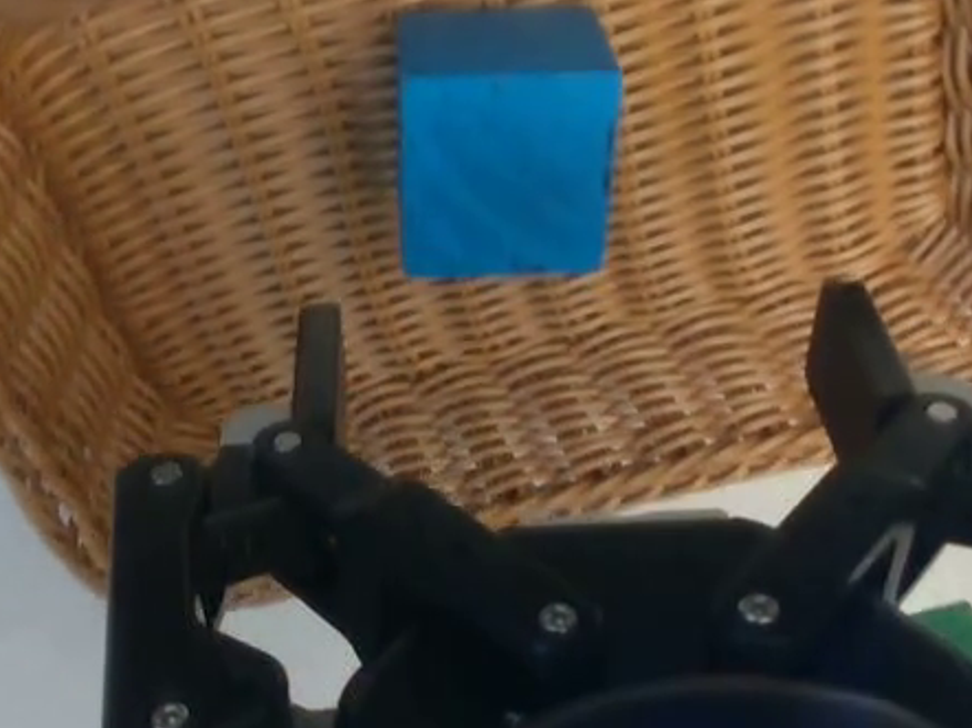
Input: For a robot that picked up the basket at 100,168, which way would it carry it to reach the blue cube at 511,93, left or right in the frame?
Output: right
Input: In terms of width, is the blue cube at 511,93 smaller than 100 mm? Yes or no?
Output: yes
